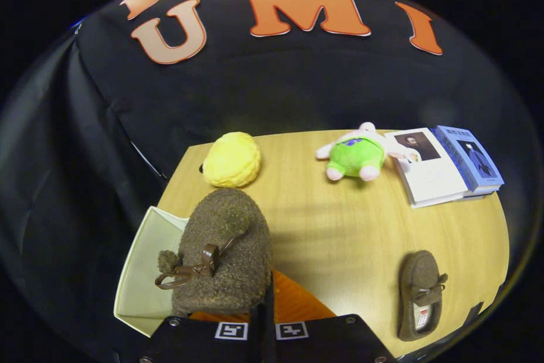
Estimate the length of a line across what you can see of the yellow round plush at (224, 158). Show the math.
True size: about 14.4 cm
Opposite edges: (204, 158), (261, 160)
Size in pixels = sqrt((261 - 204)^2 + (160 - 158)^2) = 57 px
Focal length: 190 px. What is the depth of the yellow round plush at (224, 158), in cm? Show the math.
Depth = focal length * true size / size in pixels = 190 * 14.4 / 57 = 48.0 cm
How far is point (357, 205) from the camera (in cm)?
39.8
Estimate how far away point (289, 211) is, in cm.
43.3
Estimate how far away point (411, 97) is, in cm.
42.8
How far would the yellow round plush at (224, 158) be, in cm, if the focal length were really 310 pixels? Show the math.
Depth = focal length * true size / size in pixels = 310 * 14.4 / 57 = 78.3 cm
